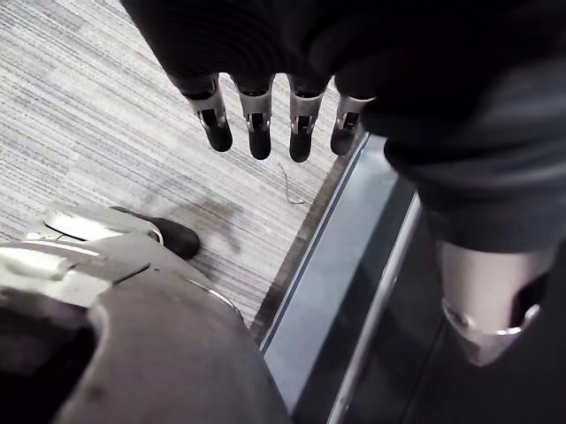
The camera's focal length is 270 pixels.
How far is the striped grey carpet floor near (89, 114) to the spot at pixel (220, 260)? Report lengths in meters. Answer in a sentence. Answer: It comes to 0.370 meters.
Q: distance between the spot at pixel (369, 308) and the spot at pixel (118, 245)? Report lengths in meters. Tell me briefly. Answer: Estimated: 0.429 meters.
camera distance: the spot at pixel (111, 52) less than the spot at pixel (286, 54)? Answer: Nope
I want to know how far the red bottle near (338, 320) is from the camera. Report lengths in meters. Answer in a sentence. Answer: There isn't a red bottle in this view.
